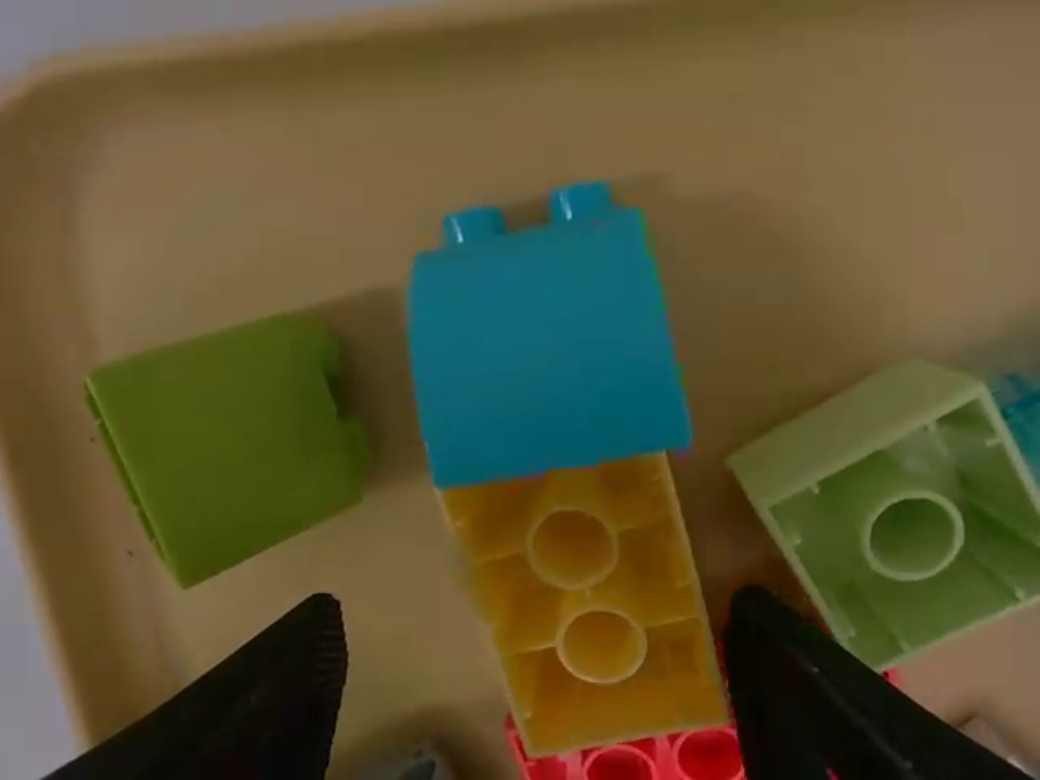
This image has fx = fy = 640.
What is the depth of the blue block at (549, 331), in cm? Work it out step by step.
Physical span ≈ 3.3 cm
Edge pixels: (411, 357), (664, 310)
Span in the image = sqrt((664 - 411)^2 + (357 - 310)^2) = 257 px
Distance = focal length * physical span / span in the image = 640 * 3.3 / 257 = 8.2 cm
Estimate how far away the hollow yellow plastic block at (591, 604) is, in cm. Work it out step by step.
Physical span ≈ 3.3 cm
Edge pixels: (491, 630), (696, 578)
Span in the image = sqrt((696 - 491)^2 + (630 - 578)^2) = 211 px
Distance = focal length * physical span / span in the image = 640 * 3.3 / 211 = 10.0 cm
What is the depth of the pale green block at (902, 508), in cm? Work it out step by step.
Physical span ≈ 3.9 cm
Edge pixels: (840, 393), (967, 628)
Span in the image = sqrt((967 - 840)^2 + (628 - 393)^2) = 267 px
Distance = focal length * physical span / span in the image = 640 * 3.9 / 267 = 9.3 cm
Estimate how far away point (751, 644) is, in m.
0.085
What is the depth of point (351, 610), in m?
0.127
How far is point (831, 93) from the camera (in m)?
0.099
